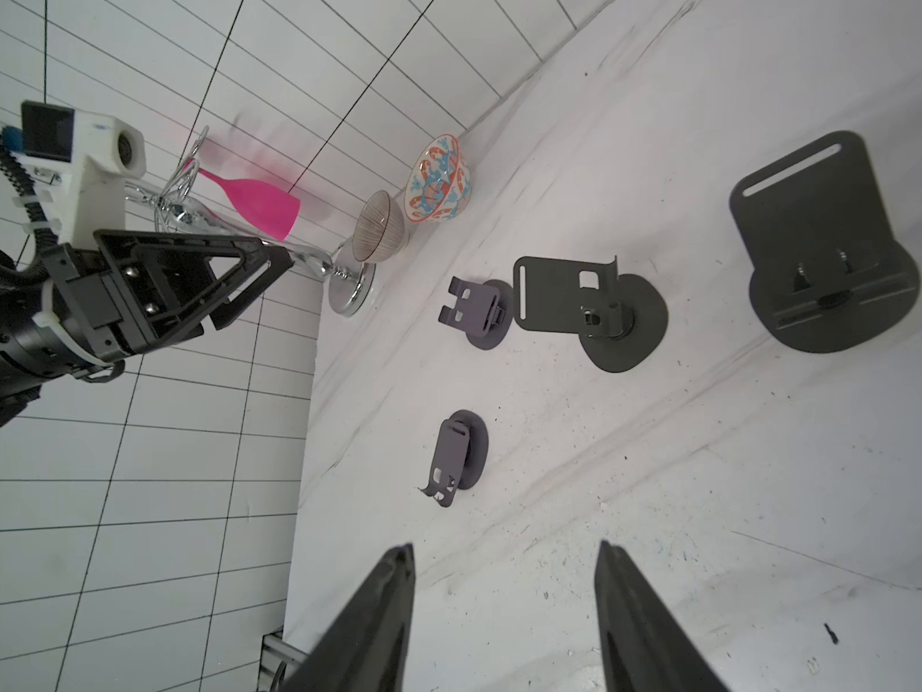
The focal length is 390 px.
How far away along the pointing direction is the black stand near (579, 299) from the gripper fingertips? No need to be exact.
About 22 cm.

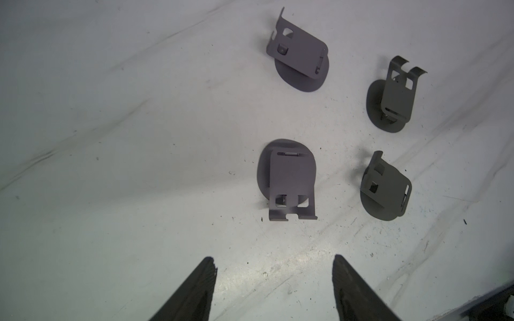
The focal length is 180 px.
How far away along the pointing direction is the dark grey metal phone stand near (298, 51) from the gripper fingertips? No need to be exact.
About 22 cm.

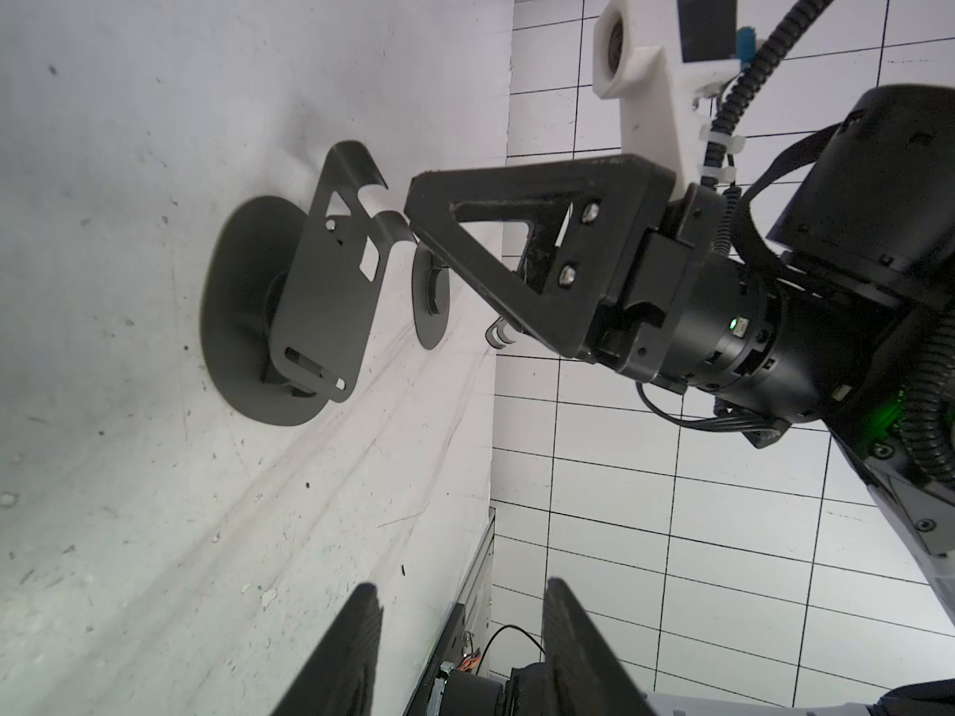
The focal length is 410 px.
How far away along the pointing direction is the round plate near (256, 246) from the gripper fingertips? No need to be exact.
About 8 cm.

